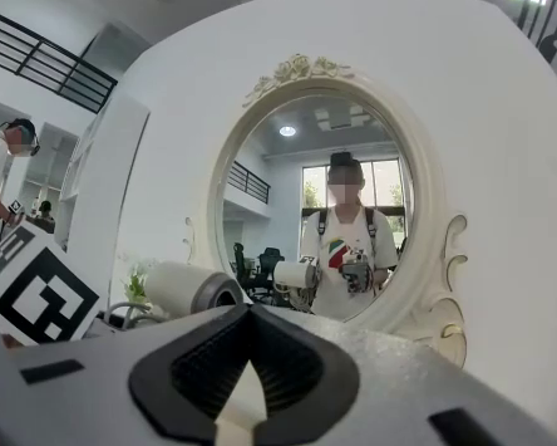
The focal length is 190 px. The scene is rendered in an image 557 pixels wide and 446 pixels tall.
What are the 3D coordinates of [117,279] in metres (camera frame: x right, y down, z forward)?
(-0.766, 0.287, 0.705)

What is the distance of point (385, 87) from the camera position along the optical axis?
327mm

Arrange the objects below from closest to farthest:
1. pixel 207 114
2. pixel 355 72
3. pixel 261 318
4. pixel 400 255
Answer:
pixel 261 318, pixel 400 255, pixel 355 72, pixel 207 114

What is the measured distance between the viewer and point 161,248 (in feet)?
1.808

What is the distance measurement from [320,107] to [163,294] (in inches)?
20.20

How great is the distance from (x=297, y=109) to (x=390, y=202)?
1.089ft

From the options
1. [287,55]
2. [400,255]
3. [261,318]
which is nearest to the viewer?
[261,318]

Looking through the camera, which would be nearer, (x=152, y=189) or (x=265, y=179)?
(x=265, y=179)

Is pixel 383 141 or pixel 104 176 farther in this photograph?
pixel 104 176

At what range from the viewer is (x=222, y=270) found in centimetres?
44.0

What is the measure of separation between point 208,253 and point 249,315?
370 mm

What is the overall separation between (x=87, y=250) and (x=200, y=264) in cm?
74.9

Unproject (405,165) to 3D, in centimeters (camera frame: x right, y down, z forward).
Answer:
(24.5, -10.6, 32.5)

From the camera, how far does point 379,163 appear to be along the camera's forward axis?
1.188ft

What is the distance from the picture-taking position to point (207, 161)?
49.5cm

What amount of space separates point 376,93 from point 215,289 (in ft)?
1.494

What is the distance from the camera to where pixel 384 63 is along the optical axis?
0.339 meters

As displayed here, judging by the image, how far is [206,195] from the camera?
46.9 cm

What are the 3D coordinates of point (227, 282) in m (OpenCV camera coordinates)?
(-0.052, 0.062, 0.189)

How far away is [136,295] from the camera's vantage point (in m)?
0.422

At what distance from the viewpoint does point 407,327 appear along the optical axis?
0.260m

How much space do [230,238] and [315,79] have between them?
18.09 inches

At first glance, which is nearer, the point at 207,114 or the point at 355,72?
the point at 355,72
